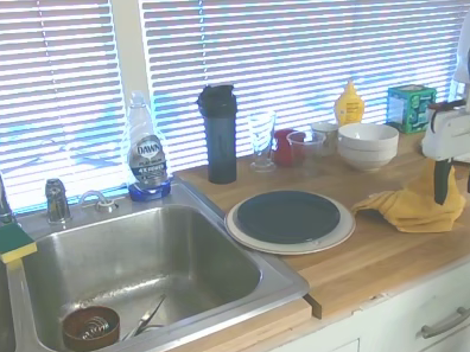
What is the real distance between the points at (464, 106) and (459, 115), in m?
0.019
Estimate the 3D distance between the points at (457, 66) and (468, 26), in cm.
6.7
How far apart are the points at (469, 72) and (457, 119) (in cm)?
12.1
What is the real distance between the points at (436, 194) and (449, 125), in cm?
15.3
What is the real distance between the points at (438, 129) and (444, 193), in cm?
13.7
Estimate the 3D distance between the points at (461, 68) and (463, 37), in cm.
4.9
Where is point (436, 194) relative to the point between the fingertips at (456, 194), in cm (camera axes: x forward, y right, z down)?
-1.9, -4.6, 0.0
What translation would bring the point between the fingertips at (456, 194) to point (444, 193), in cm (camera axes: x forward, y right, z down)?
-3.9, -3.9, -0.2
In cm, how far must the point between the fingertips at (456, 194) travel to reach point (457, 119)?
17.6
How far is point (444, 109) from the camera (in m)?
0.785
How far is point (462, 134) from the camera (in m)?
0.812
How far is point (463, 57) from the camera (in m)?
0.775
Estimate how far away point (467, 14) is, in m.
0.762
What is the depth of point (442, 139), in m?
0.790
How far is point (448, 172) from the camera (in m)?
0.844
